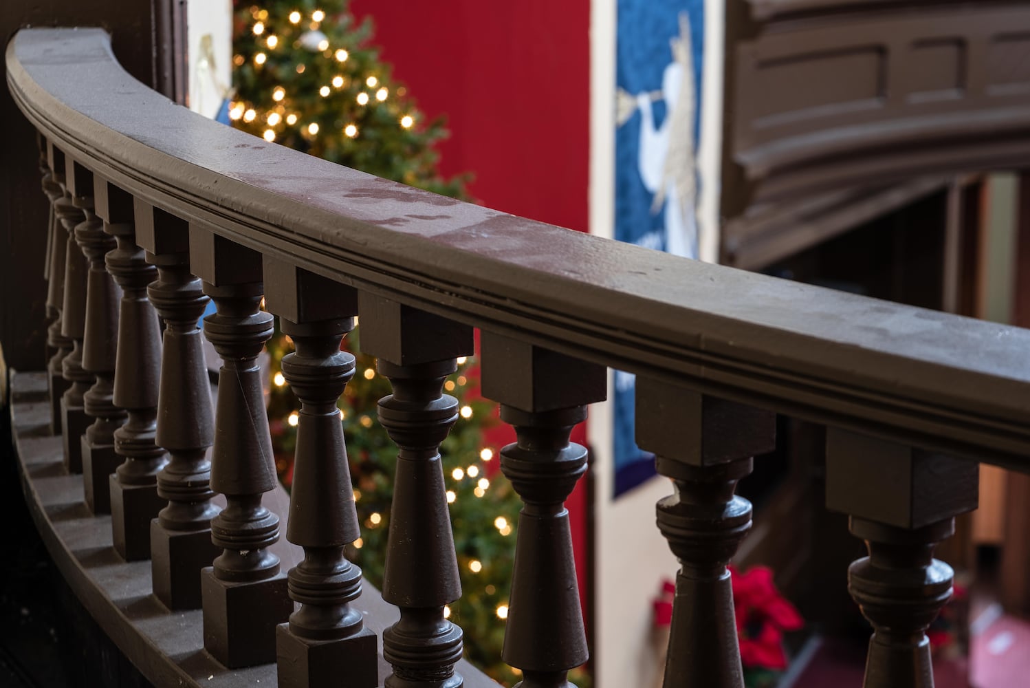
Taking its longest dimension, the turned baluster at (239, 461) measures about 53 cm.
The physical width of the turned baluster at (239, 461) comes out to 8 cm.
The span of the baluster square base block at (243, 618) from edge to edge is 10 cm.
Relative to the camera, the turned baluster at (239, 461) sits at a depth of 230 cm.
